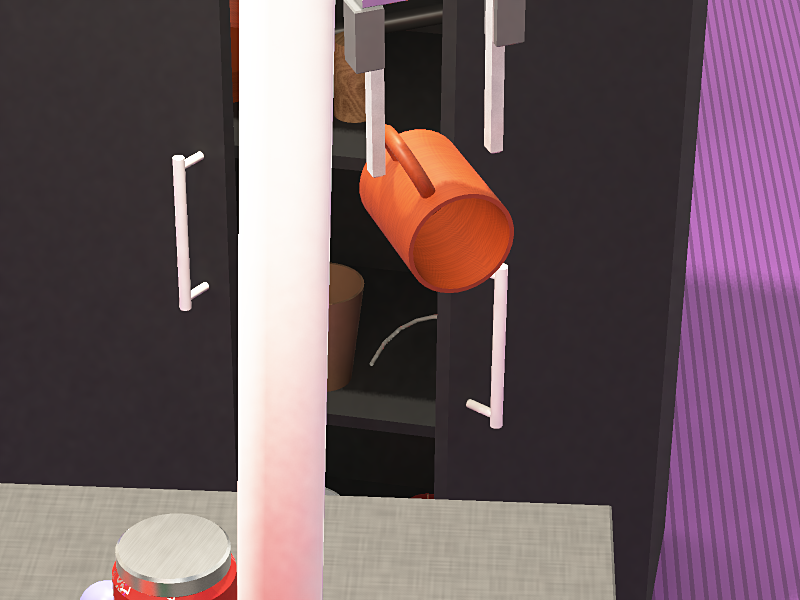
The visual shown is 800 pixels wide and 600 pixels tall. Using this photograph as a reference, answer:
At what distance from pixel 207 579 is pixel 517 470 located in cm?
67.4

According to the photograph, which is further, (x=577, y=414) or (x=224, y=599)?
(x=577, y=414)

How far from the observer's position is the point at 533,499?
2.12m

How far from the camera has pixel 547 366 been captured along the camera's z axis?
2.05m

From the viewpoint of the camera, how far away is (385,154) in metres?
1.43

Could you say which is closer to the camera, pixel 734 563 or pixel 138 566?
pixel 138 566

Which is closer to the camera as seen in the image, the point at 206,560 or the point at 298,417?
the point at 298,417

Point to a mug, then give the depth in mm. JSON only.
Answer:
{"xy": [453, 230], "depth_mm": 1457}

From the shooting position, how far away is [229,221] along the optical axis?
2.08 metres

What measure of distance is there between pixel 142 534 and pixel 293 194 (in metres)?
0.54

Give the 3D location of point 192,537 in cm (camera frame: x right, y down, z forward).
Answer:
(-13.5, 15.4, 146.9)

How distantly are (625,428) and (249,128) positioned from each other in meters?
1.28

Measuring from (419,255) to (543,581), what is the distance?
315 millimetres

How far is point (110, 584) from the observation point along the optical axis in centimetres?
156.2

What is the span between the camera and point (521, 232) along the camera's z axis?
1.94 meters

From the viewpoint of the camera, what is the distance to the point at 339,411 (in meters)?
2.36

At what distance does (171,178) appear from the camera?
2103mm

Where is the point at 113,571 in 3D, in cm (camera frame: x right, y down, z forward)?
(-18.6, 17.6, 146.8)
